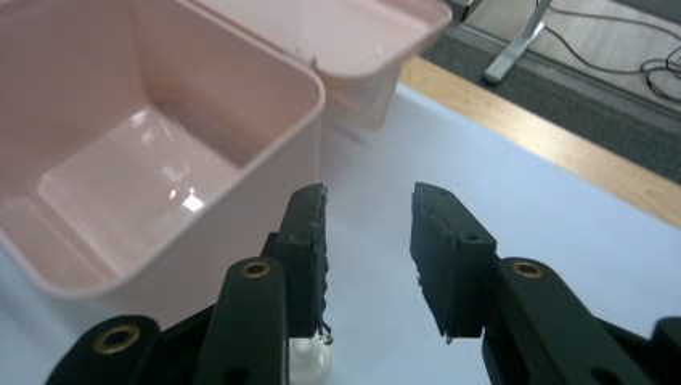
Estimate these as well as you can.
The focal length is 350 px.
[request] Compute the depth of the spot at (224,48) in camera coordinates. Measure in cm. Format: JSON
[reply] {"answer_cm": 23.9}
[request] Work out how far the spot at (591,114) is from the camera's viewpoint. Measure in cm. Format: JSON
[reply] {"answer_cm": 128.2}
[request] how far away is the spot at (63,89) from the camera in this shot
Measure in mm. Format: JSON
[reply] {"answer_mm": 275}
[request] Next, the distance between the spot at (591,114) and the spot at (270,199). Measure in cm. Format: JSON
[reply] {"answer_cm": 148.4}
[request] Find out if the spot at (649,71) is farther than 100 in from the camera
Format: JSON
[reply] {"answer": false}
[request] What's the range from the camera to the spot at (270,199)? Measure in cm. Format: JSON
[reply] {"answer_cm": 19.9}
